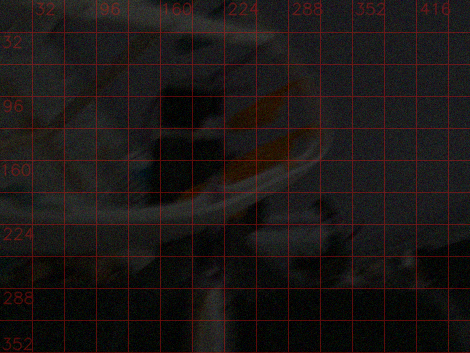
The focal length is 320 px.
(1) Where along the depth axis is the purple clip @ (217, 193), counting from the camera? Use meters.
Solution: 0.129 meters
